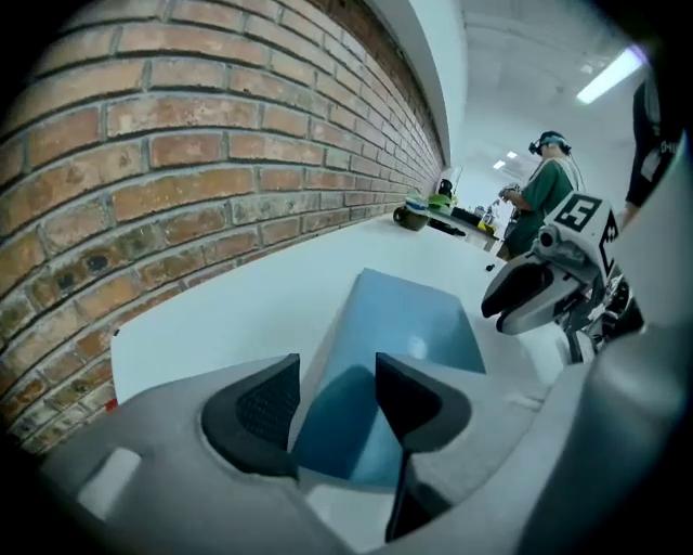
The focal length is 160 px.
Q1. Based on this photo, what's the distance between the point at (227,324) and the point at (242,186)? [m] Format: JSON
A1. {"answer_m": 0.247}

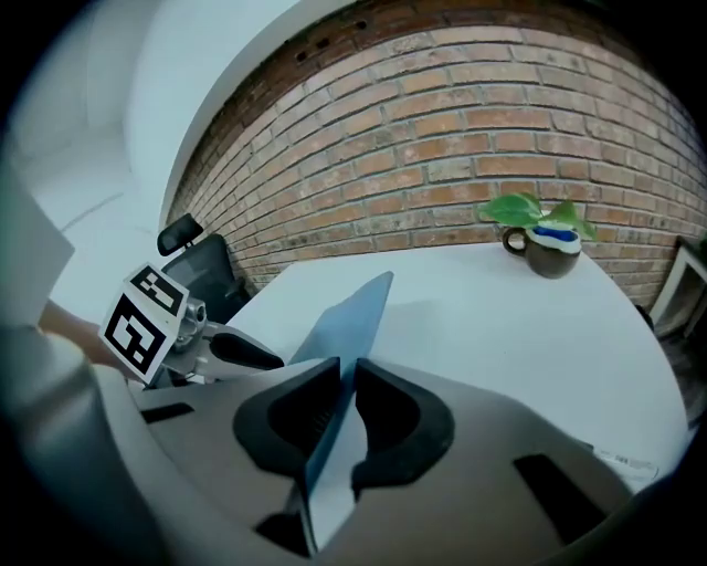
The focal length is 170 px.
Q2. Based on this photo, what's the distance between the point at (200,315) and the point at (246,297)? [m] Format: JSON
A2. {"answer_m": 0.676}

